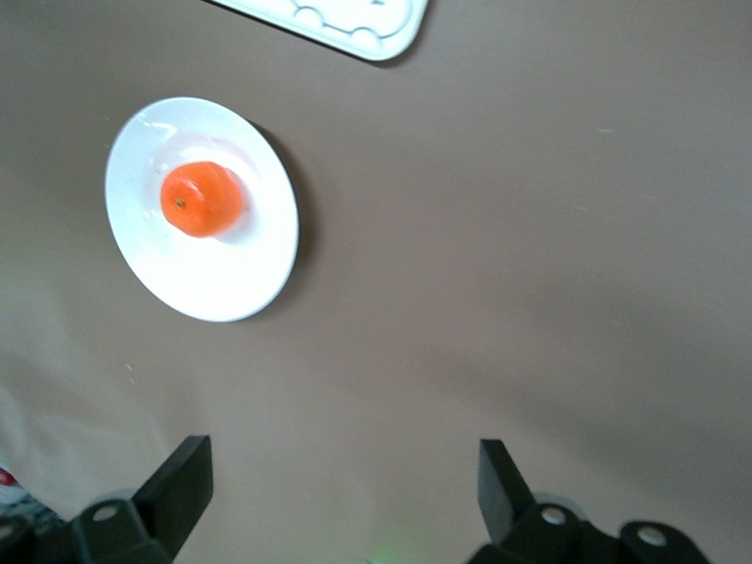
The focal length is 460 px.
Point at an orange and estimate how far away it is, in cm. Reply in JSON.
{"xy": [202, 194], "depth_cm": 42.1}
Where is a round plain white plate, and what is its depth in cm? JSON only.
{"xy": [226, 276], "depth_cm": 49.8}
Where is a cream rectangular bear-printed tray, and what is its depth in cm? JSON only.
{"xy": [374, 29], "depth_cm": 38.7}
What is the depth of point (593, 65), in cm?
35.2
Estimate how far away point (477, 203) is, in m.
0.408
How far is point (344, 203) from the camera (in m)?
0.445
